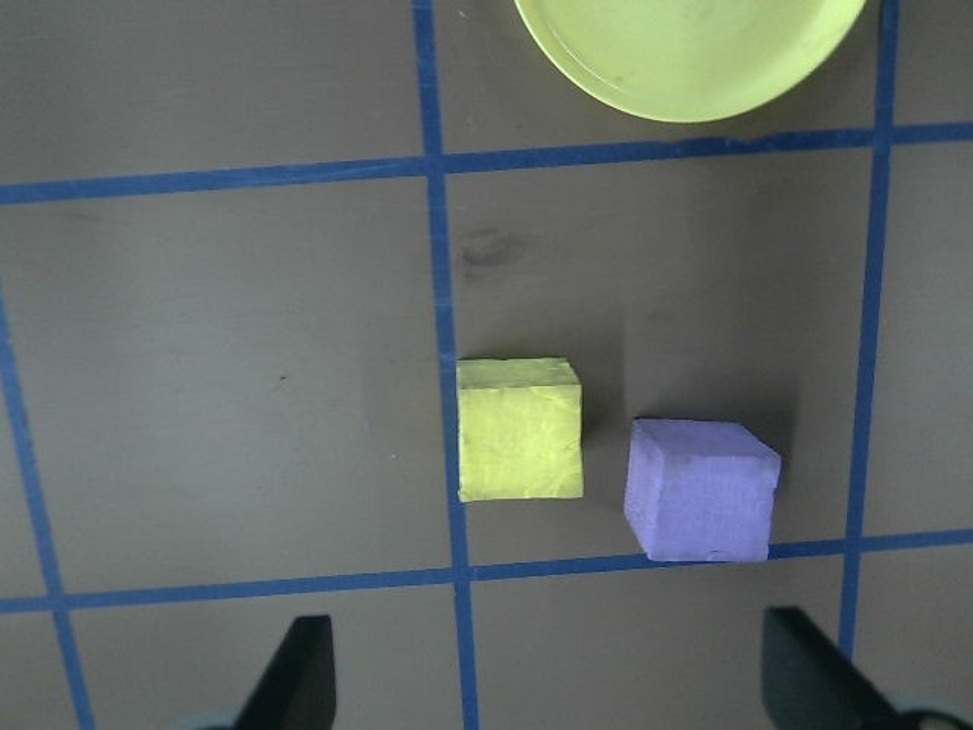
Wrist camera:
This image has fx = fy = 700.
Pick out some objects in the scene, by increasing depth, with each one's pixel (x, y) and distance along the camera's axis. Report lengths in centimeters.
- yellow cube: [520, 418], 33.7 cm
- purple cube: [697, 490], 34.9 cm
- yellow plate: [657, 60], 35.2 cm

